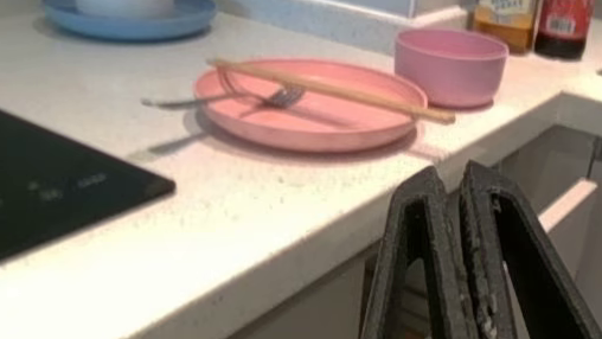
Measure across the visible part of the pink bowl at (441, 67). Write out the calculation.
Real size ~ 10.6 cm
Edge pixels: (394, 61), (503, 75)
Size in the image = sqrt((503 - 394)**2 + (75 - 61)**2) = 110 px
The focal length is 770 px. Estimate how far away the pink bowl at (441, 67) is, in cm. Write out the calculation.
Distance = focal length * real size / size in the image = 770 * 10.6 / 110 = 74.2 cm
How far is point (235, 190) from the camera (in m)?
0.52
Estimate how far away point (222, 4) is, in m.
1.01
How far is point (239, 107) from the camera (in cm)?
65.6
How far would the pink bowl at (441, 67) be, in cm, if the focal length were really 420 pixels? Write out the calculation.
Distance = focal length * real size / size in the image = 420 * 10.6 / 110 = 40.5 cm
